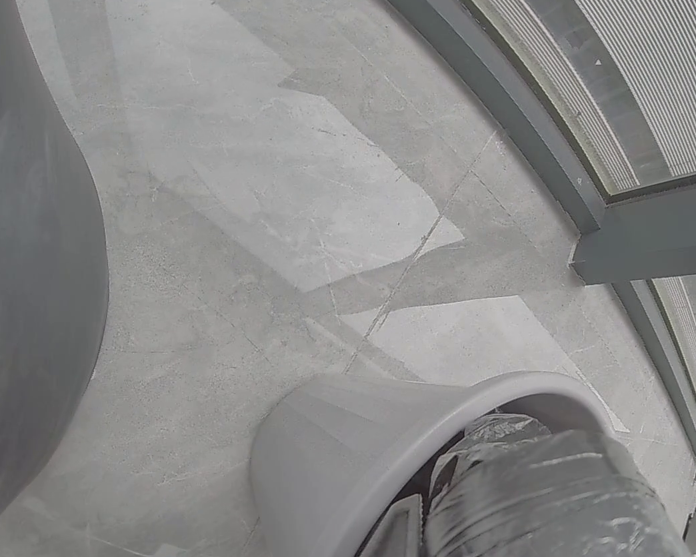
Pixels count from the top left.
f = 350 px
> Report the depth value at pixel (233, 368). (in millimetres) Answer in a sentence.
Pixel (233, 368) is at a depth of 312 mm.
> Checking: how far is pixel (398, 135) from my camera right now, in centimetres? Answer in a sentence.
The camera is separated from pixel (398, 135) by 41.4 cm.
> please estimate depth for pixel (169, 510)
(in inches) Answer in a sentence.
In camera coordinates, pixel (169, 510) has a depth of 10.2 in.
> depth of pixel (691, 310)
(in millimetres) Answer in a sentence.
The camera sees pixel (691, 310) at a depth of 603 mm.
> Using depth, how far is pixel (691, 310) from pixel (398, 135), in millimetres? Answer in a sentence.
The distance from pixel (691, 310) to pixel (398, 135) is 866 mm.
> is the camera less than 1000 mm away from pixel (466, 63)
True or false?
true
